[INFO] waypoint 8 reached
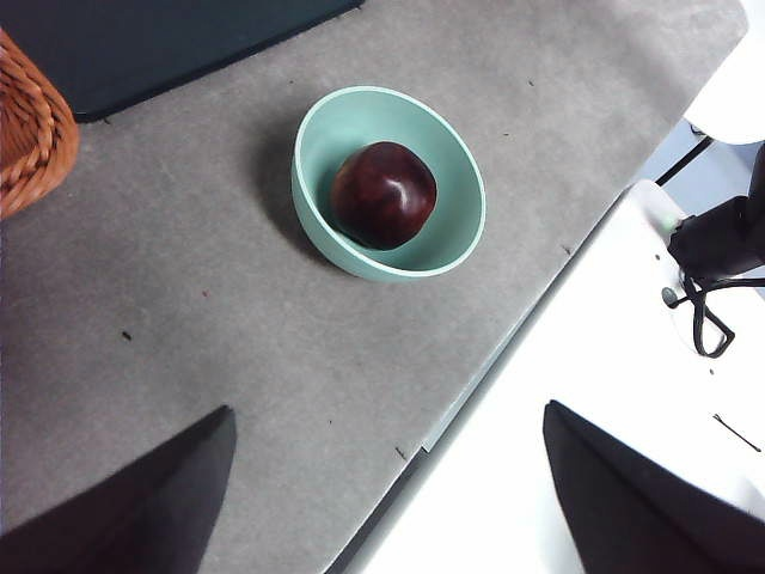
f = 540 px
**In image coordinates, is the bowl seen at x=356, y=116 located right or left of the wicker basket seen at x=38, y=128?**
right

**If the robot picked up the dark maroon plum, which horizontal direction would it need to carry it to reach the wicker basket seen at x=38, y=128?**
left

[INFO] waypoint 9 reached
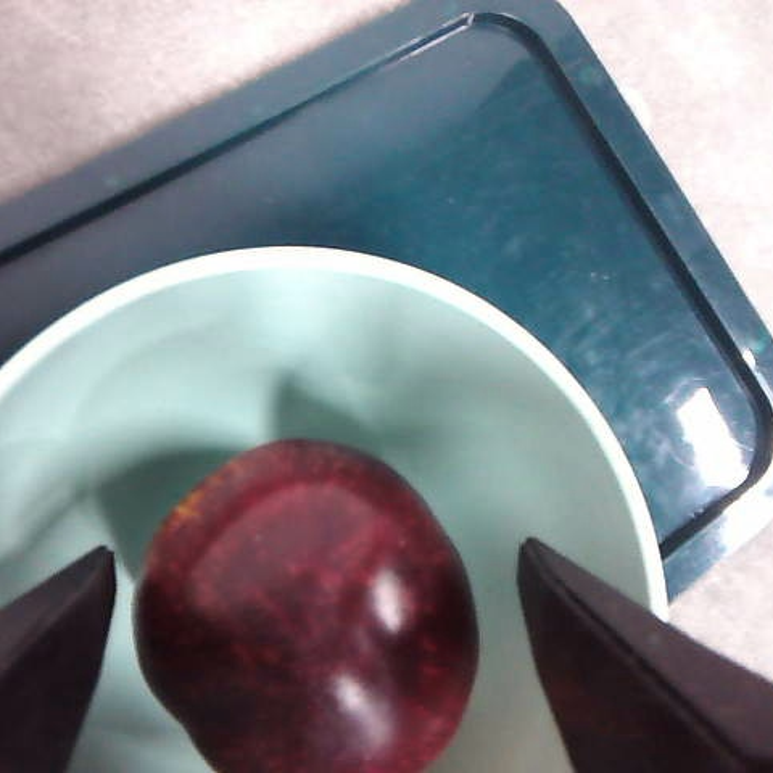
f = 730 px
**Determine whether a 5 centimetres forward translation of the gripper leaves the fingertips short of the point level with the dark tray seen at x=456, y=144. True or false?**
True.

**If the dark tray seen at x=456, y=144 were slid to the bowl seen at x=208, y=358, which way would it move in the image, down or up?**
down

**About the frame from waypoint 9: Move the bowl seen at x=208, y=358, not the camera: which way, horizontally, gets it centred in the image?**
right

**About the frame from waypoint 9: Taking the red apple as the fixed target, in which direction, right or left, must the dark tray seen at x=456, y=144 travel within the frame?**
left

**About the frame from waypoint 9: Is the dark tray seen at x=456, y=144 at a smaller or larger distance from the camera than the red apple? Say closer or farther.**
farther

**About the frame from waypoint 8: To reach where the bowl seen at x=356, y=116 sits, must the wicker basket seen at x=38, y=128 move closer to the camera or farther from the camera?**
farther

